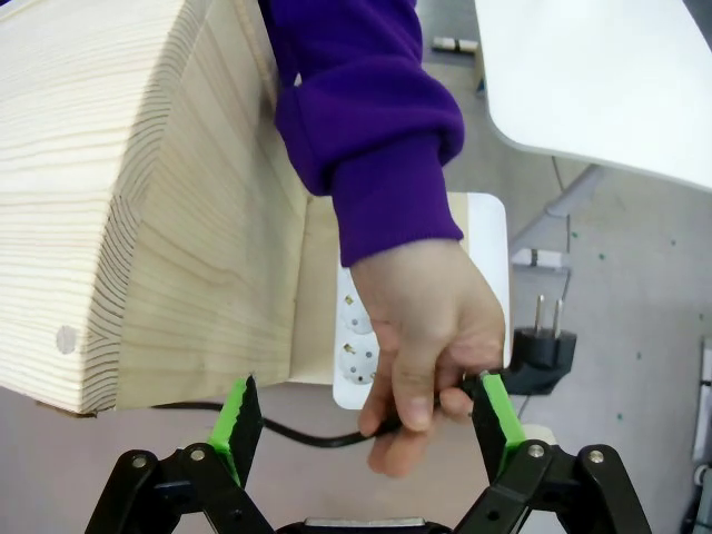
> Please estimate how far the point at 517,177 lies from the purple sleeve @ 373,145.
1353 mm
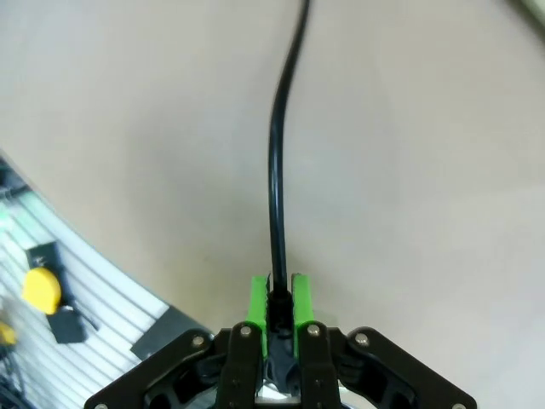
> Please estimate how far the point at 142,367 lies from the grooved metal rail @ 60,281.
362 mm
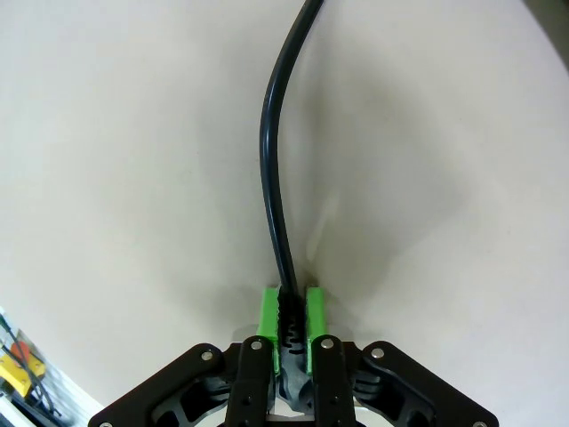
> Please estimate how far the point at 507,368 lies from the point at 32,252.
332 mm
